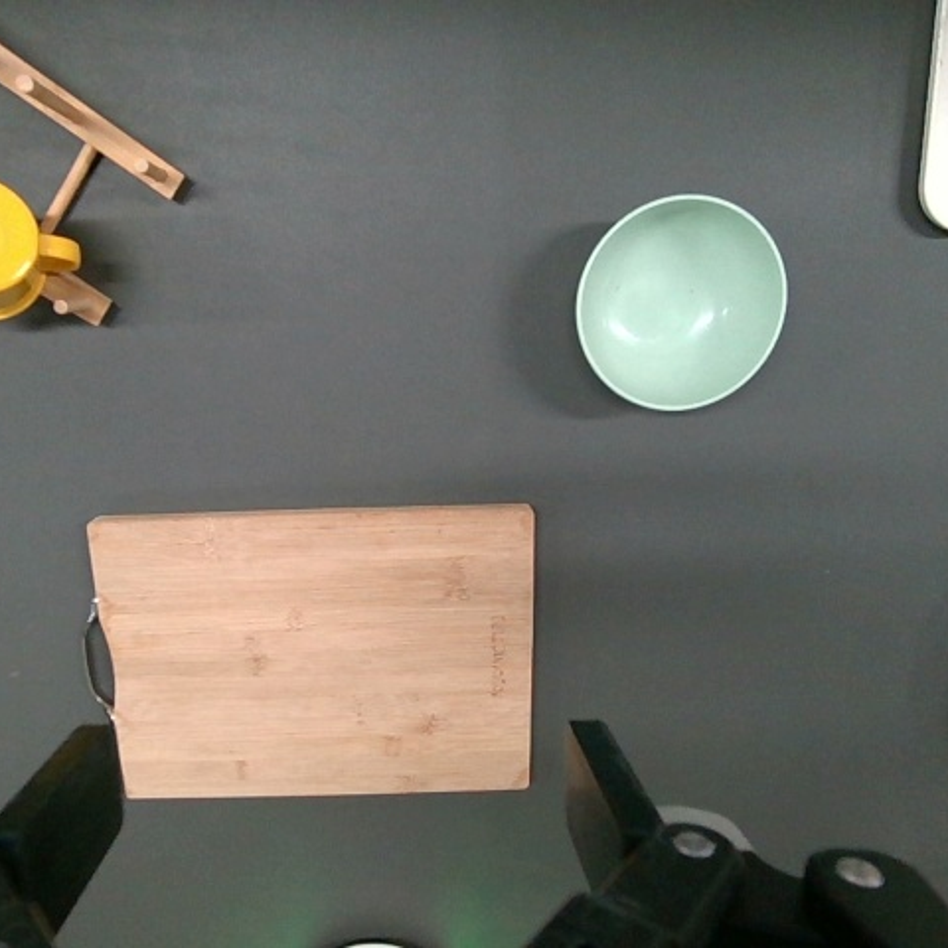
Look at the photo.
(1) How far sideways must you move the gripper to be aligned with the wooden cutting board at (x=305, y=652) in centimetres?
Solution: 5.8 centimetres left
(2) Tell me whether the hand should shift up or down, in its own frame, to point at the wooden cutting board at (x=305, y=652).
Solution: down
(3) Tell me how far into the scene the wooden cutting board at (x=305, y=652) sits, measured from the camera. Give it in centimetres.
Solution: 58.9 centimetres
